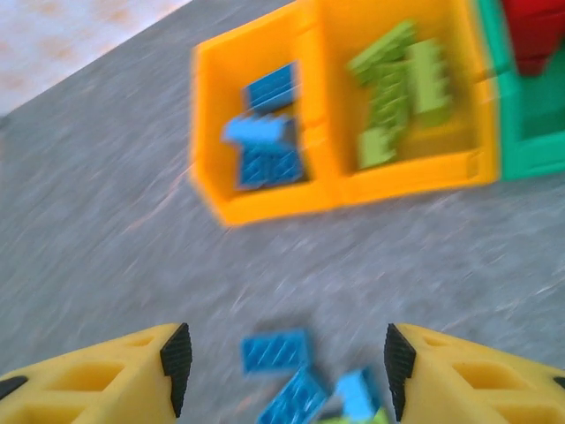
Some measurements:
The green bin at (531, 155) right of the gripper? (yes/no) yes
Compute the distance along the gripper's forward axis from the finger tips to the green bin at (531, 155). 15.2 cm
